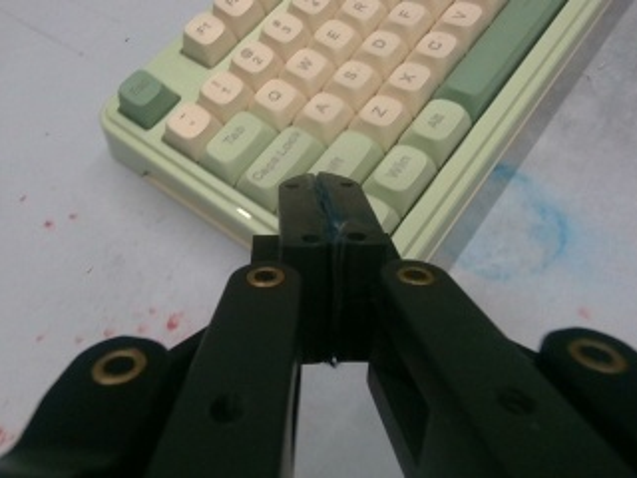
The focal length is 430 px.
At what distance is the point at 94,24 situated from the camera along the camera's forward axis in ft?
0.823

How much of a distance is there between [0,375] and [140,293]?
0.061 m

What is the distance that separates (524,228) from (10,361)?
0.665 ft

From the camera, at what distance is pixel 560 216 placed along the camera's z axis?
0.163 m

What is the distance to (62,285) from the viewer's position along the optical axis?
17.4cm

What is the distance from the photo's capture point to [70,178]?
0.200m

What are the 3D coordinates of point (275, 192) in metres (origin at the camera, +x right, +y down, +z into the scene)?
(-0.015, -0.016, 0.149)

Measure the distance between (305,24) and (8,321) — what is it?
0.173 meters

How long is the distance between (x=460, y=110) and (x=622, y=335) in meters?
0.090

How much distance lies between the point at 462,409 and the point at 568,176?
146 mm

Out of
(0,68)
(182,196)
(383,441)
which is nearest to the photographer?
(383,441)

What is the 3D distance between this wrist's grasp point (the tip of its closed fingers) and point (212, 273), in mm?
76

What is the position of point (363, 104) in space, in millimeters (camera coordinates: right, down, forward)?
(17, -51, 165)

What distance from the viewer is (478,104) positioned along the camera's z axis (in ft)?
0.520

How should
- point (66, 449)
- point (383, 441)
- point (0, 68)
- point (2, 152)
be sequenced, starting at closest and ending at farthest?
1. point (66, 449)
2. point (383, 441)
3. point (2, 152)
4. point (0, 68)

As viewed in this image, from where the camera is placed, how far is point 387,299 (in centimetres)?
7.8

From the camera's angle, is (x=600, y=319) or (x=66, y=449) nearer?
(x=66, y=449)

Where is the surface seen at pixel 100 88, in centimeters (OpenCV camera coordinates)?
(-11.7, -8.1, 22.5)

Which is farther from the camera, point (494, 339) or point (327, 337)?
point (327, 337)

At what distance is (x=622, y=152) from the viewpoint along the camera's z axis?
171mm

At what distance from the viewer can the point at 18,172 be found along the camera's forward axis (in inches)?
8.10

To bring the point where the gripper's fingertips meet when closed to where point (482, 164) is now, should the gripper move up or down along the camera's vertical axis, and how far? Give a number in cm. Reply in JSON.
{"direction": "up", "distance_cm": 2.2}

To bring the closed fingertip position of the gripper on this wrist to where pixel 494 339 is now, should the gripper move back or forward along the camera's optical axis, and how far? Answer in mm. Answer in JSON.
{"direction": "back", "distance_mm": 43}

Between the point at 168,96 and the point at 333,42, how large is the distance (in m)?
0.069

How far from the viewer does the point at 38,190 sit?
0.199 metres

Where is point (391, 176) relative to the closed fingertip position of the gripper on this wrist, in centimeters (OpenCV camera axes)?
(2.6, -1.6, 3.8)

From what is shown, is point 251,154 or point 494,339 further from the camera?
point 251,154
